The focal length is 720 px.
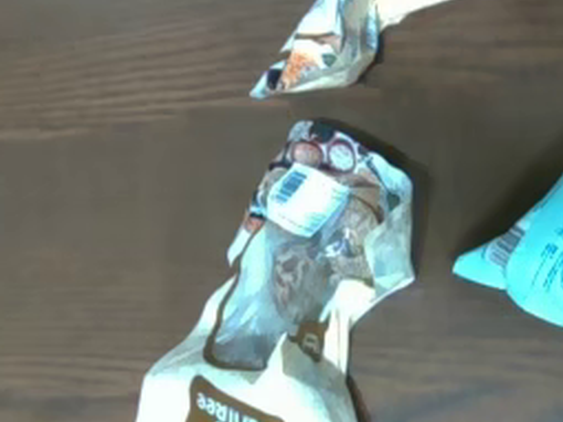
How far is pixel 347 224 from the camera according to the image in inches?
15.38

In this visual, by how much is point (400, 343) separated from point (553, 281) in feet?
0.309

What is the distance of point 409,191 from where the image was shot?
388 millimetres

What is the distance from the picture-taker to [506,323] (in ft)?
1.269

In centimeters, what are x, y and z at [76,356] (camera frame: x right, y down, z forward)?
(-13.5, 9.6, 47.2)

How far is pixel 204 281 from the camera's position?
457mm

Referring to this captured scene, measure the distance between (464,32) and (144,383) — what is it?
292 millimetres

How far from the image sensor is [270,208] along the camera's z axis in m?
0.422

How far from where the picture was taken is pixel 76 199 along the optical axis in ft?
1.679

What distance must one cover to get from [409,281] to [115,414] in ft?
0.663

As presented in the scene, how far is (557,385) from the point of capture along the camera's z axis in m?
0.368

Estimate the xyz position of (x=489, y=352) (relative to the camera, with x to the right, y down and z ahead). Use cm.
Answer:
(11.2, 7.6, 38.5)

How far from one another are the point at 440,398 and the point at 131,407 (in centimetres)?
19.1

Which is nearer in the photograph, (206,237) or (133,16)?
(206,237)

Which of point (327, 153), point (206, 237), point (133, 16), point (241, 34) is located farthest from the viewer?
point (133, 16)

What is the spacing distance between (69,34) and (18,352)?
0.810 ft

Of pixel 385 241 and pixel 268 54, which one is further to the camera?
pixel 268 54

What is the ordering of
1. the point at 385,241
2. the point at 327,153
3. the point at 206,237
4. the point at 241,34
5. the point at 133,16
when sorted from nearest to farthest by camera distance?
the point at 385,241, the point at 327,153, the point at 206,237, the point at 241,34, the point at 133,16

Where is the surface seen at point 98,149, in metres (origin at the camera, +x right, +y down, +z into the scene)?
(-0.132, -0.044, 0.519)

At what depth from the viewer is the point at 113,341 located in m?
0.466

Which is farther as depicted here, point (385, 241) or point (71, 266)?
point (71, 266)

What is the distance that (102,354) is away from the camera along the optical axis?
466mm

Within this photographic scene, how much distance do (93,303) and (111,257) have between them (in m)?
0.033
